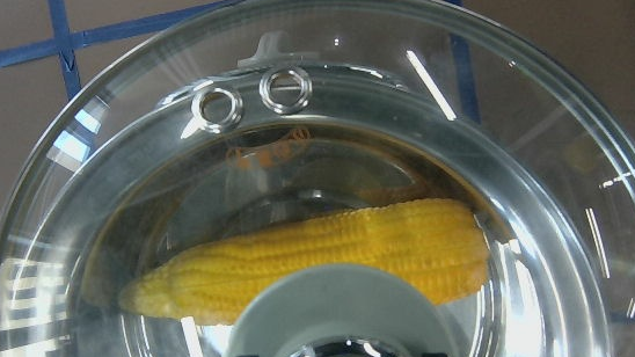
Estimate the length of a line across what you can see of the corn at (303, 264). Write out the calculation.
Physical size ≈ 16.3 cm
Opposite edges: (133, 281), (488, 246)
Apparent size = √((488 - 133)² + (281 - 246)²) = 357 px
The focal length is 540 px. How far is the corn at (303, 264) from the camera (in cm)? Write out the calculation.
Depth = focal length × physical size / apparent size = 540 × 16.3 / 357 = 24.7 cm
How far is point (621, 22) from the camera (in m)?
0.32
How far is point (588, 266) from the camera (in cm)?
20.5
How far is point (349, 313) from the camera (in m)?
0.15
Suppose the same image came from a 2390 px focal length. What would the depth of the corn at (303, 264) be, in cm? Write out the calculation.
Depth = focal length × physical size / apparent size = 2390 × 16.3 / 357 = 109.1 cm
